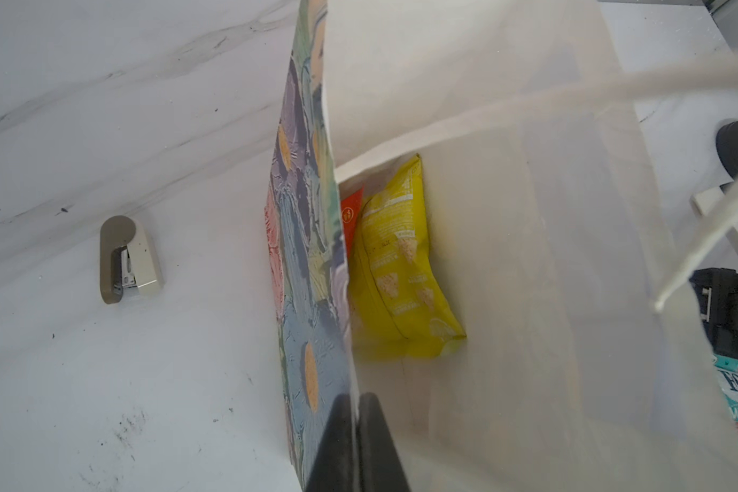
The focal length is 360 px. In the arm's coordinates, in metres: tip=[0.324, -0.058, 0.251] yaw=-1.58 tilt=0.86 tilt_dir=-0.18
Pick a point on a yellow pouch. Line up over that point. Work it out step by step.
Yellow pouch: at (397, 256)
Spot straight below the gripper: (300, 381)
Offset right in the image ≈ 0.058 m
Offset up in the image ≈ 0.080 m
Image right, in the arm's axes = (cos(yaw), sin(yaw)) = (cos(-1.58), sin(-1.58)) = (-0.009, -1.000)
Image up, in the arm's axes = (-sin(yaw), cos(yaw)) = (1.000, -0.009)
Move = offset right × image right + offset up × image up = 0.058 × (-0.009, -1.000) + 0.080 × (1.000, -0.009) = (0.079, -0.059) m
New position = tip + move = (0.324, -0.058) + (0.079, -0.059) = (0.403, -0.117) m
Length of the move = √(0.079² + (-0.059)²) = 0.099 m
Lined up to begin with (within 0.02 m)? 0.099 ≥ 0.02, so no
